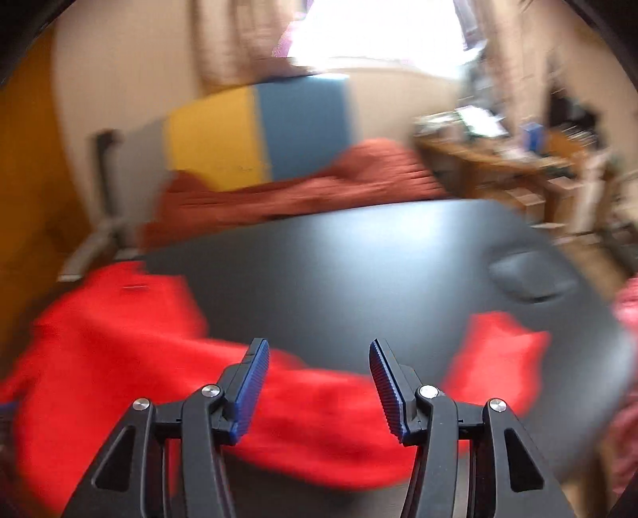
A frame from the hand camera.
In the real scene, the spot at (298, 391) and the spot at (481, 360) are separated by 7.3 in, point to point.
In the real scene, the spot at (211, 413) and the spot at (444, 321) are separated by 10.1 in, point to point.
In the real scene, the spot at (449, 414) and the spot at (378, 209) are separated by 17.8 in, point to point.
